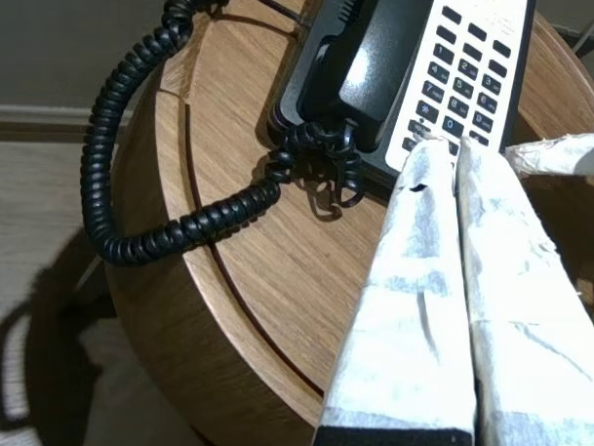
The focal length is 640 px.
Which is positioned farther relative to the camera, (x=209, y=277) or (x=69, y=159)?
(x=69, y=159)

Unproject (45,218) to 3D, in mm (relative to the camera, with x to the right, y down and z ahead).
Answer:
(-331, -9, 914)

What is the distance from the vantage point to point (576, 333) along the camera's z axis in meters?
0.079

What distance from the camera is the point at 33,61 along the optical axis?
0.758 meters

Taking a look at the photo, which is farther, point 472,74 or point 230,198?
point 472,74

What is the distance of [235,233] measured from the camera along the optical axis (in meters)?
0.356

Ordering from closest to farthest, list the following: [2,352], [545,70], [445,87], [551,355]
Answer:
[551,355], [445,87], [545,70], [2,352]

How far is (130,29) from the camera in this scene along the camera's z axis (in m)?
0.725

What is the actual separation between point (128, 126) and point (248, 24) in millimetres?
99

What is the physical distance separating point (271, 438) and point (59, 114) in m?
0.665

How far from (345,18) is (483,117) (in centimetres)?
11.1

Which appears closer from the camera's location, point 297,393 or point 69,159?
point 297,393

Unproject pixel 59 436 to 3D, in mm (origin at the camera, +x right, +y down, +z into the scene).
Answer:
(-290, 266, 859)

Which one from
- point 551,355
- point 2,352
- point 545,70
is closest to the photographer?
point 551,355

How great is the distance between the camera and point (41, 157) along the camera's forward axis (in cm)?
92.9

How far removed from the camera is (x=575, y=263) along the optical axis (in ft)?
1.493

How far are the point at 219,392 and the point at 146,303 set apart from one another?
6.5 centimetres

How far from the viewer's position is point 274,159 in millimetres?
358

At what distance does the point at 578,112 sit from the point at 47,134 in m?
0.711

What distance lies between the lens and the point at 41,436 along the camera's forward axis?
85.2cm

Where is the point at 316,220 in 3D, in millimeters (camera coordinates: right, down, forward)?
(14, -2, 378)

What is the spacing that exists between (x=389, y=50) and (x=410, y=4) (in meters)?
0.040

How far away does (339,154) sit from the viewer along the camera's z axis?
1.169 feet
